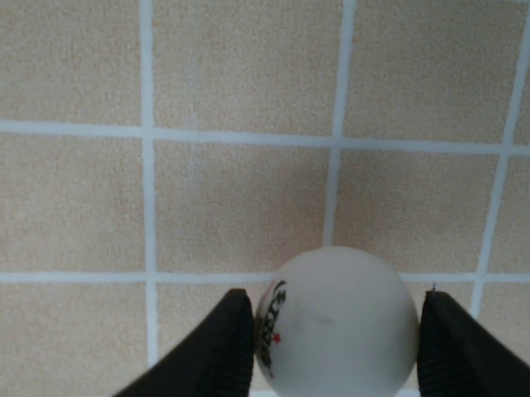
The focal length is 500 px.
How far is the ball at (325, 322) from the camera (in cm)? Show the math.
Real span ≈ 3.6 cm
Endpoints: (255, 322), (418, 322)
Span in the image = 418 - 255 = 163 px
Distance from the camera = focal length * real span / span in the image = 500 * 3.6 / 163 = 11.0 cm
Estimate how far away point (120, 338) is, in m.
0.139
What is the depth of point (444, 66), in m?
0.131
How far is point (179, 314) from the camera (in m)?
0.140
